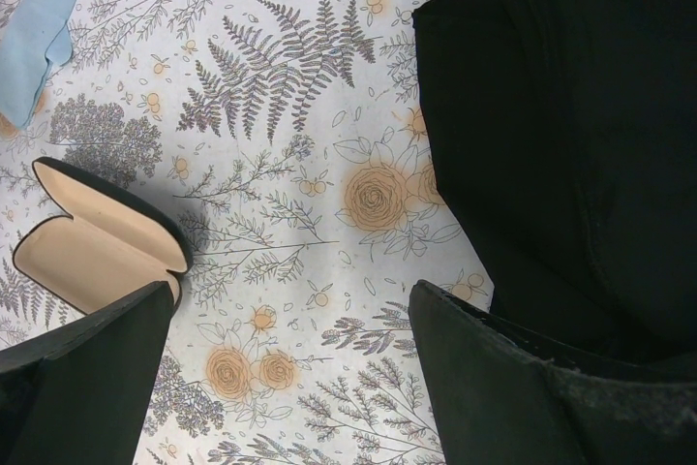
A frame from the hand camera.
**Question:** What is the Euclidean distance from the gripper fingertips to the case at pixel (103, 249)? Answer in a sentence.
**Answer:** The straight-line distance between the gripper tips and the case at pixel (103, 249) is 248 mm.

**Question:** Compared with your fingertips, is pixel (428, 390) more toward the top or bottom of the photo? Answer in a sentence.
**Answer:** Pixel (428, 390) is closer to the bottom edge than the fingertips.

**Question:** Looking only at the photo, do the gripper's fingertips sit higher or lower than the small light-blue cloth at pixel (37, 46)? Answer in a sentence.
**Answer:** The gripper's fingertips are lower in the photo.

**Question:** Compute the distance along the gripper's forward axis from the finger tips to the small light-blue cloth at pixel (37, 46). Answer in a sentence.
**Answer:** The fingertips would come level with the small light-blue cloth at pixel (37, 46) after a forward move of 295 mm.

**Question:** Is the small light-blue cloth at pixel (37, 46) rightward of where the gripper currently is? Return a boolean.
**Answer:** false

